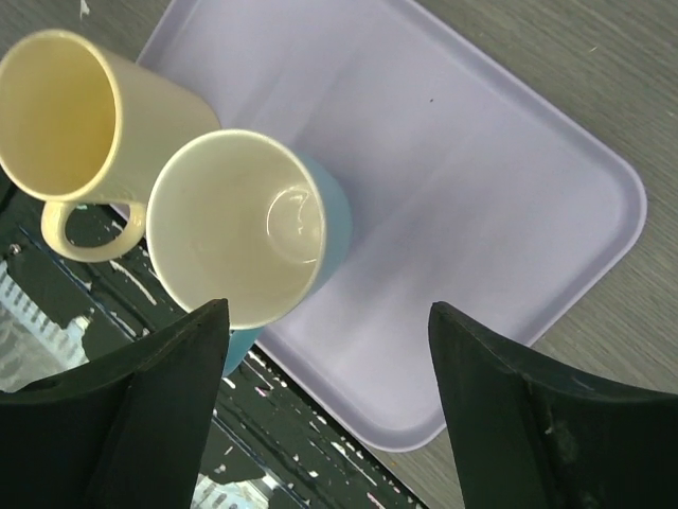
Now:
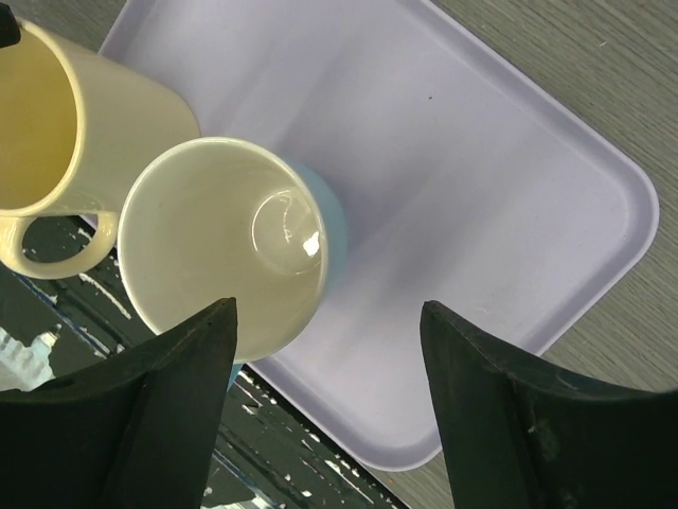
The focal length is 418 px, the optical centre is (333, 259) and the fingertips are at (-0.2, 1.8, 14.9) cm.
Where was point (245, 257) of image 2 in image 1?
[259, 245]
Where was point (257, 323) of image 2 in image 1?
[266, 307]
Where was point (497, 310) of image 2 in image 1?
[494, 300]
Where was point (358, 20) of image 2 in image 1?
[366, 30]
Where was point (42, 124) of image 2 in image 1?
[85, 124]
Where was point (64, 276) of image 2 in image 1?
[99, 260]
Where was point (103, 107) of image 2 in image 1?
[137, 107]
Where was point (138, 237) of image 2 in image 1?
[164, 219]
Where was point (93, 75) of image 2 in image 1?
[130, 80]
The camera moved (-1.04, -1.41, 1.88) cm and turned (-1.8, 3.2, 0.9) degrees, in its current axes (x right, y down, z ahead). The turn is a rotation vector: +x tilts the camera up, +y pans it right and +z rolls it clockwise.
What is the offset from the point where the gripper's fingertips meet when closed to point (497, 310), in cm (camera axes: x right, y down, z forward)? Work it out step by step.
Match in image 1: (494, 300)
Lens distortion: small
Corrected for the turn = (494, 300) rotated by (1.8, -3.2, -0.9) degrees = (468, 284)
Shift in x = 468 - 497 = -29 px
Pixels from centre = 468 - 333 = 135 px
Depth = (focal length * move right - pixels from centre * move ahead) / shift = (418 * (-1.04) - 135 * 1.88) / (-29) = (-434.72 - 253.8) / (-29) = -688.52 / (-29) = 23.7 cm
Right of the camera = (x - centre x) * depth / focal length = (497 - 333) * 23.7 / 418 = 9.3 cm
Down from the camera = (y - centre y) * depth / focal length = (310 - 259) * 23.7 / 418 = 2.9 cm
Offset = (right, down, depth) - fingertips = (9.3, 2.9, 23.7) - (-0.2, 1.8, 14.9) = (9.5, 1.1, 8.8) cm
Between the fingers? no
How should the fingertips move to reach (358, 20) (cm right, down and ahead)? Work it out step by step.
Match in image 1: (366, 30)
Lens distortion: small
Corrected for the turn = (366, 30) rotated by (1.8, -3.2, -0.9) degrees = (339, 13)
Shift in x = 339 - 358 = -19 px
Pixels from centre = 339 - 333 = 6 px
Depth = (focal length * move right - pixels from centre * move ahead) / shift = (418 * (-1.04) - 6 * 1.88) / (-19) = (-434.72 - 11.28) / (-19) = -446 / (-19) = 23.5 cm
Right of the camera ~ 1.4 cm
Down from the camera ~ -13.6 cm
Offset = (right, down, depth) - fingertips = (1.4, -13.6, 23.5) - (-0.2, 1.8, 14.9) = (1.6, -15.4, 8.6) cm
Between the fingers? no
